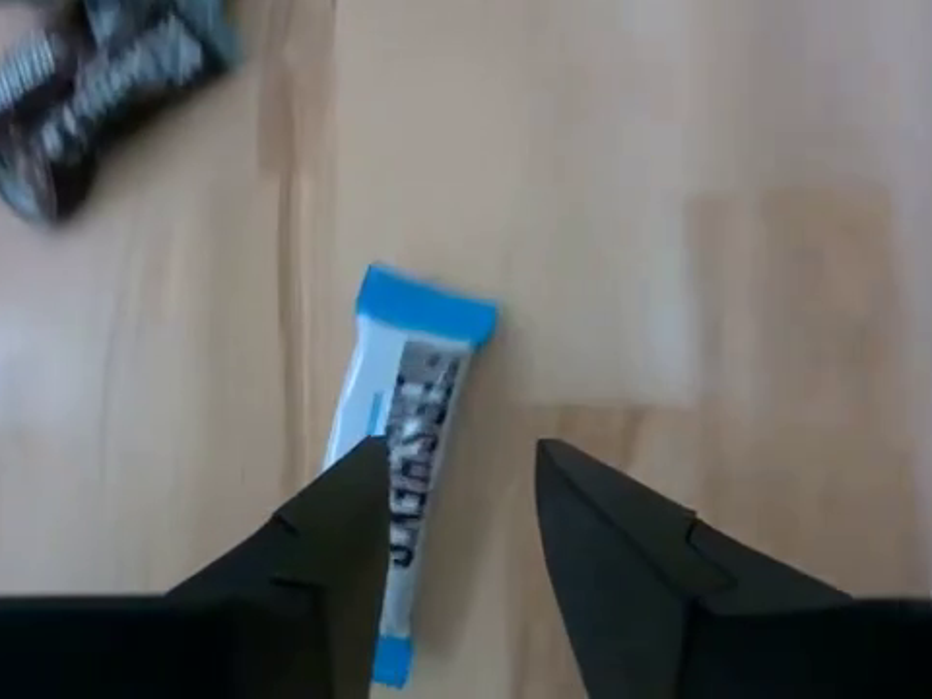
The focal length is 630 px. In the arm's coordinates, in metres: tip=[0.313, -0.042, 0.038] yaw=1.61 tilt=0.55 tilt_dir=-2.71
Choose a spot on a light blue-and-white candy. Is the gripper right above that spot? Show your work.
Light blue-and-white candy: pixel (418, 397)
Where the gripper would land: (492, 461)
Offset right in the image ~ -0.016 m
Offset up in the image ~ 0.016 m
Image right, in the arm's axes = (cos(yaw), sin(yaw)) = (cos(1.61), sin(1.61)) = (-0.039, 0.999)
Image up, in the arm's axes = (-sin(yaw), cos(yaw)) = (-0.999, -0.039)
Move = offset right * image right + offset up * image up = -0.016 * (-0.039, 0.999) + 0.016 * (-0.999, -0.039) = (-0.015, -0.017) m
New position = tip + move = (0.313, -0.042) + (-0.015, -0.017) = (0.298, -0.059) m
Length of the move = sqrt((-0.015)**2 + (-0.017)**2) = 0.023 m
Lined up (within 0.02 m)? 0.023 >= 0.02, so no
